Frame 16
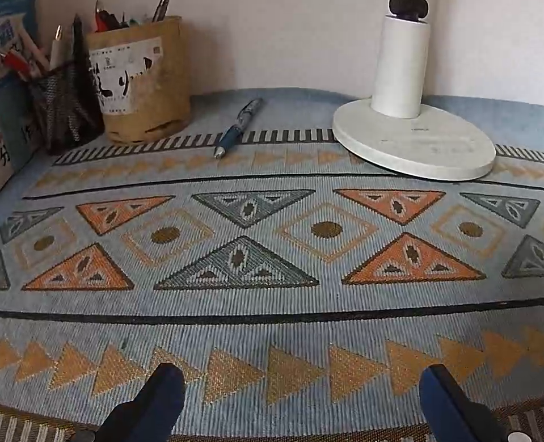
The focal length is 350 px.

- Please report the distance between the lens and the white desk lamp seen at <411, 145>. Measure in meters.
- The depth is 0.271 meters.
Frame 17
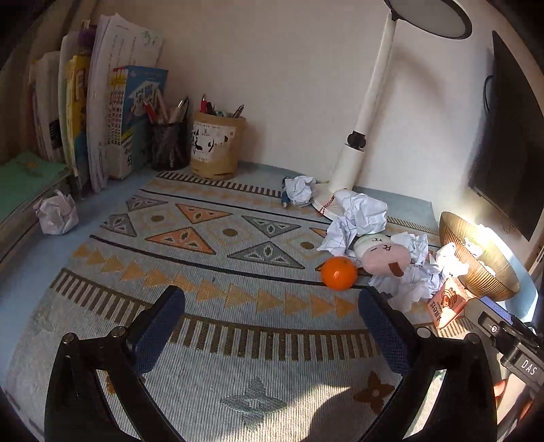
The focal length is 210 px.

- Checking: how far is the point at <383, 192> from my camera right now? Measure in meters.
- About 0.476 meters from the camera.
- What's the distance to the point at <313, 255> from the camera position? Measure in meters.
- 0.255 meters.
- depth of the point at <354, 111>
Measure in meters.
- Roughly 0.376 meters.
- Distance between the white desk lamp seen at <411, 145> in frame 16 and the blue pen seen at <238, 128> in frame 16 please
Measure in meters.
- Roughly 0.156 meters in a straight line.
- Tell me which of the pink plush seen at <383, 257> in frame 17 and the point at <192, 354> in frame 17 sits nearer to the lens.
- The point at <192, 354> in frame 17 is nearer the lens.
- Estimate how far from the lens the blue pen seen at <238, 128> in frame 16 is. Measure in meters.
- 0.323 meters, roughly.
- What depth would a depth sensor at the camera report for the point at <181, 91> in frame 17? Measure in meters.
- The point at <181, 91> in frame 17 sits about 0.354 meters away.
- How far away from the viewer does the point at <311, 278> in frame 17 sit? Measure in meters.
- It's 0.223 meters away.
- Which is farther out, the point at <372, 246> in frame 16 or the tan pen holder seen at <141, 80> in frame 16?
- My answer is the tan pen holder seen at <141, 80> in frame 16.
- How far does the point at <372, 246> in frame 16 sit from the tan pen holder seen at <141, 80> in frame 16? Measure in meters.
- I'd say 0.251 meters.
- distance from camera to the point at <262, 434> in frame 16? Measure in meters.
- Depth: 0.117 meters.
